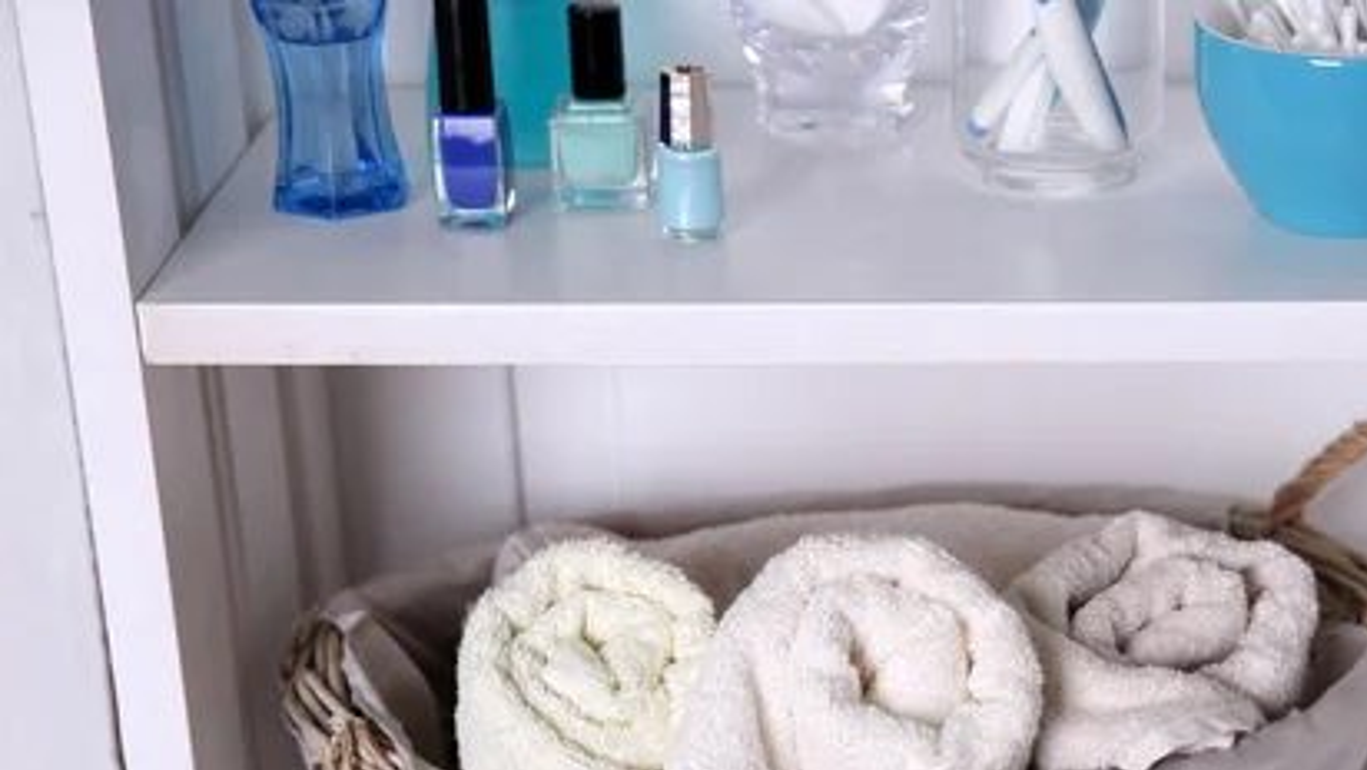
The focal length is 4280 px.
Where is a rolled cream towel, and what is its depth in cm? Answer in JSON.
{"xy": [861, 688], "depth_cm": 160.6}
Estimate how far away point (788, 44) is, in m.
1.688
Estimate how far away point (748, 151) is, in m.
1.686
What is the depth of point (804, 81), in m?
1.696
